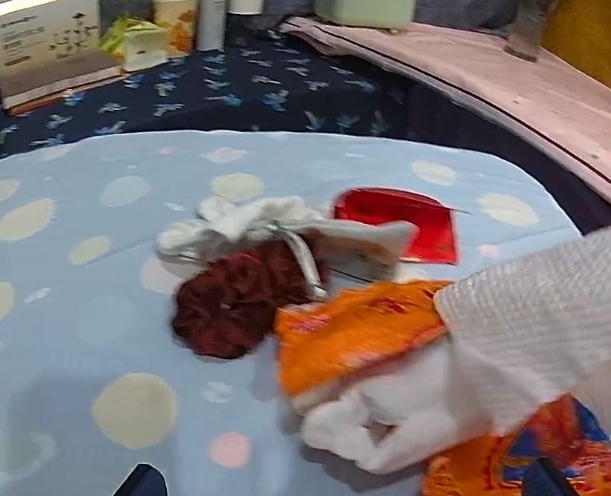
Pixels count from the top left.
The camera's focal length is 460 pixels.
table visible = Y
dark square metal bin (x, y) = Dark square metal bin not found
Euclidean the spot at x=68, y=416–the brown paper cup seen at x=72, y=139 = Not visible
